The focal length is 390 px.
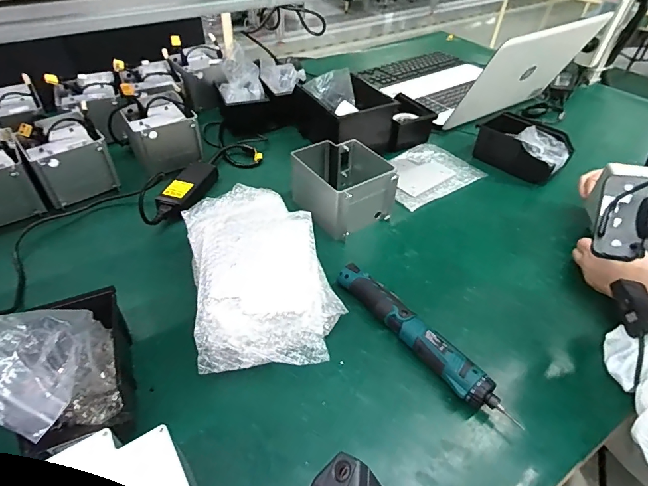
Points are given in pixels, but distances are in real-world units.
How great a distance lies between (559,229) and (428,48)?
105.6 centimetres

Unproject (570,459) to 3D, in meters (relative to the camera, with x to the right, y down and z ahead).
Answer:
(0.266, 0.234, 0.432)

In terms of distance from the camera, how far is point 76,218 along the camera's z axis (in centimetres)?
67.8

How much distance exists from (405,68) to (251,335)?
1.03 metres

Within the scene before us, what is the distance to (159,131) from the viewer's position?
746 mm

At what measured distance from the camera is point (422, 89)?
3.614ft

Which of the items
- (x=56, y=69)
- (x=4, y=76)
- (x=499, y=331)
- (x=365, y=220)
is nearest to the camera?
(x=499, y=331)

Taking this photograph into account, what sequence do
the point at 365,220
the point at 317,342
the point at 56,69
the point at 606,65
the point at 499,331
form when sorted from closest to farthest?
the point at 317,342 < the point at 499,331 < the point at 365,220 < the point at 56,69 < the point at 606,65

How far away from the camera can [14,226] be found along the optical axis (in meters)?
0.66

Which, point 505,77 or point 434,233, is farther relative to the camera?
point 505,77

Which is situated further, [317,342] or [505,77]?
[505,77]

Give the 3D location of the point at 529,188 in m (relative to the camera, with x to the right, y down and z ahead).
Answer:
(0.420, -0.110, 0.817)

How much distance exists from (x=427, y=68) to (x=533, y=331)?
92.1 cm

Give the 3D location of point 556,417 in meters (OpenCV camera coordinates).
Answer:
(0.273, 0.206, 0.470)

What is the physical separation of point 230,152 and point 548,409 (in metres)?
0.73

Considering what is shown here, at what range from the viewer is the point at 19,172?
63.3cm

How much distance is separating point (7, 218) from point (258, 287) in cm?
51.4

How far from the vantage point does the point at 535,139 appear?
2.617 ft

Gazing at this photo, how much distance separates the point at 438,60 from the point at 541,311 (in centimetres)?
94.4

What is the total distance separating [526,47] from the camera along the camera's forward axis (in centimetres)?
80.8

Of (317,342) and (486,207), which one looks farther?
(486,207)

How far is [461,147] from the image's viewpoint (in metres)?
0.90

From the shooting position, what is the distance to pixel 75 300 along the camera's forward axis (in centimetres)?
47.5
